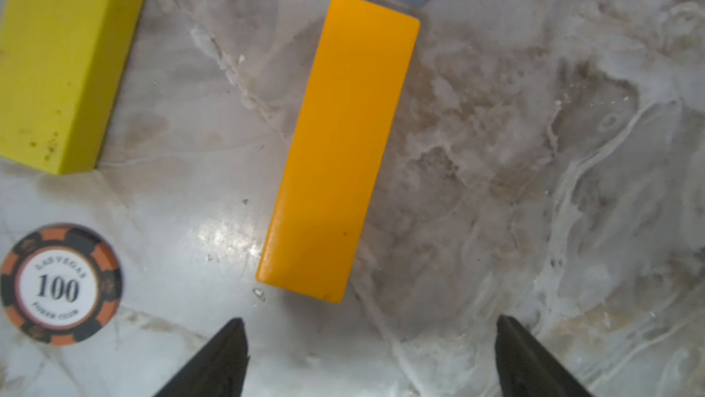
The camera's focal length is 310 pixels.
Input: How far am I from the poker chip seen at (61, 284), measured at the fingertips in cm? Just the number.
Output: 11
